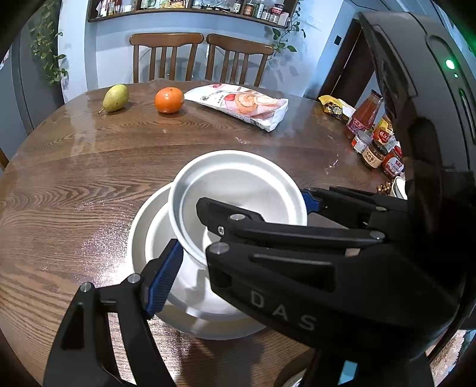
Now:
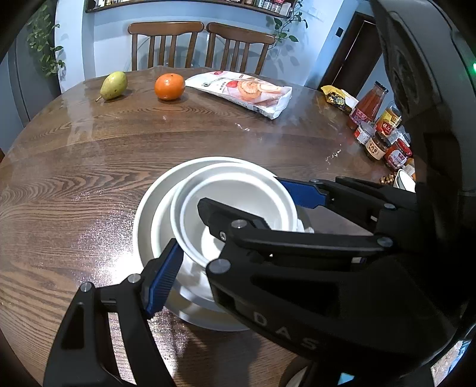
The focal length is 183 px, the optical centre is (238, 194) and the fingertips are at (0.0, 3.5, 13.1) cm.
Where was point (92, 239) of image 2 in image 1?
[95, 246]
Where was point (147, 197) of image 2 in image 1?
[145, 207]
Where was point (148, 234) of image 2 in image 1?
[142, 245]
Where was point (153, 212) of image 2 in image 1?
[150, 221]
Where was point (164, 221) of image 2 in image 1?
[162, 229]
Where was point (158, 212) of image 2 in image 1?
[154, 222]
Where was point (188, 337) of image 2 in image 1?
[192, 340]
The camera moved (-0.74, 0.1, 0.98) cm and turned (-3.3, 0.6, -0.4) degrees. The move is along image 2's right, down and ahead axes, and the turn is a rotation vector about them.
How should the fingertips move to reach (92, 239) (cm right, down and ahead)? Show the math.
Same point in image 1: (95, 246)
Lens distortion: too large to triangulate
Depth by eye ≈ 13.9 cm
Right of the camera ≈ -15.2 cm
Down from the camera ≈ 4.6 cm
From the fingertips = (right, down, depth) - fingertips = (-15.2, 4.6, 13.9) - (0.0, 3.5, 13.1) = (-15.2, 1.1, 0.8) cm
Would closing now pinch that exact spot? no
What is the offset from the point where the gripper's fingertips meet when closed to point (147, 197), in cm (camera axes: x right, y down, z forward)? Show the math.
Same point in image 1: (145, 207)
Lens distortion: small
Corrected for the turn = (145, 207) rotated by (3.3, -0.6, 0.4) degrees = (143, 196)
Shift in x = 143 - 147 = -4 px, too small to triangulate
Depth by eye ≈ 12.5 cm
Right of the camera ≈ -6.8 cm
Down from the camera ≈ 0.2 cm
From the fingertips = (right, down, depth) - fingertips = (-6.8, 0.2, 12.5) - (0.0, 3.5, 13.1) = (-6.8, -3.3, -0.6) cm
Would closing now pinch that exact spot? no
